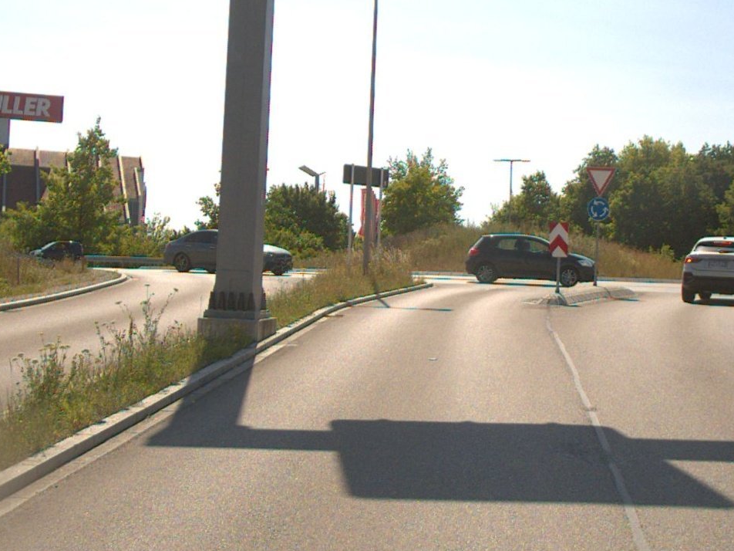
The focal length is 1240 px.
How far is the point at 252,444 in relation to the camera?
9103 millimetres

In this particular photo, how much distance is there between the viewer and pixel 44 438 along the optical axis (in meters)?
8.36

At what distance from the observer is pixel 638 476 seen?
7.93 meters

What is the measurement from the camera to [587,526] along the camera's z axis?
6.59m

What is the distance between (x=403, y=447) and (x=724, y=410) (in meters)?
3.50

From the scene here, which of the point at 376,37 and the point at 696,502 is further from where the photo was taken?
the point at 376,37

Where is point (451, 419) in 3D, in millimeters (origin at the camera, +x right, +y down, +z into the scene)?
(695, 1130, 10305)

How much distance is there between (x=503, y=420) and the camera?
1034 centimetres

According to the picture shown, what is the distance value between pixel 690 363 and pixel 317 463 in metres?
7.63

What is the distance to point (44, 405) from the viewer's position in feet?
30.6

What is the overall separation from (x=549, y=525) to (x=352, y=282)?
21536 mm

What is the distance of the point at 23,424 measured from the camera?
8769 mm

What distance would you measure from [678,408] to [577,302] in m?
16.4

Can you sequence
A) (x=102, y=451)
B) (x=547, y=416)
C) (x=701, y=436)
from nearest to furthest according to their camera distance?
(x=102, y=451) < (x=701, y=436) < (x=547, y=416)

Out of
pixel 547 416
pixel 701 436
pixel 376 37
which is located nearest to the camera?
pixel 701 436

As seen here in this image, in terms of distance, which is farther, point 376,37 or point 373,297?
point 376,37

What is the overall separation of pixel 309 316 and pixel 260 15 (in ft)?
18.3

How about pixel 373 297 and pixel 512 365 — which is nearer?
pixel 512 365

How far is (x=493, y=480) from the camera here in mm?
7793

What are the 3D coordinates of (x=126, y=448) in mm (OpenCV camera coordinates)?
(-1700, 1164, 8863)

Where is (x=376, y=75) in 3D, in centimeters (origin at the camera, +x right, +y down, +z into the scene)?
(26, -506, 3288)

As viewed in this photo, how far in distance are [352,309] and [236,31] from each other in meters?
8.09

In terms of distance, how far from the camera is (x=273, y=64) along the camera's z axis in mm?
17118
